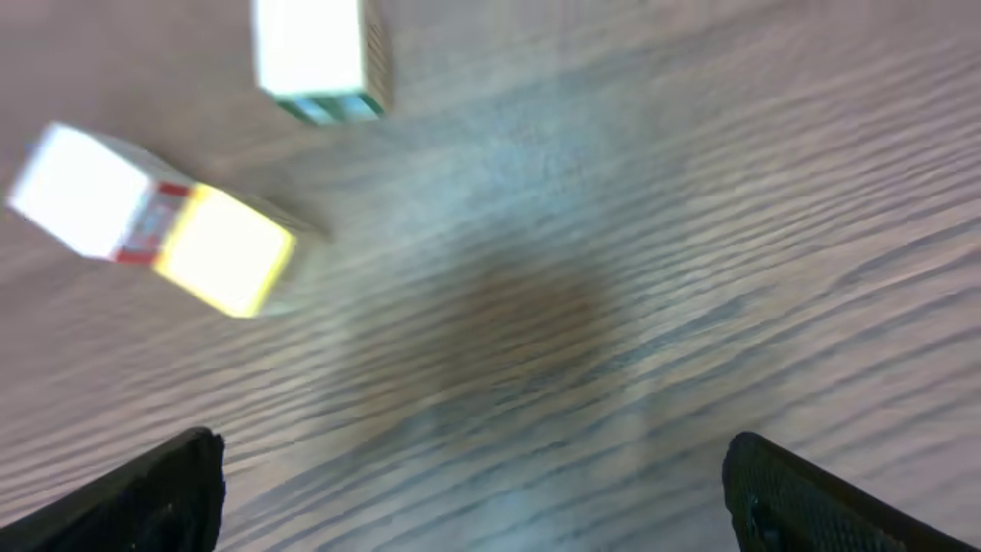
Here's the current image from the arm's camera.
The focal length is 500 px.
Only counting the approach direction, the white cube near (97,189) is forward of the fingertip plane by 2.8 inches.
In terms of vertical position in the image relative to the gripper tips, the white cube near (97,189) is further up.
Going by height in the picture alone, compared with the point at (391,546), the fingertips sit higher.
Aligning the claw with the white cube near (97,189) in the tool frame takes 4.6 inches to the left and 1.3 inches up.
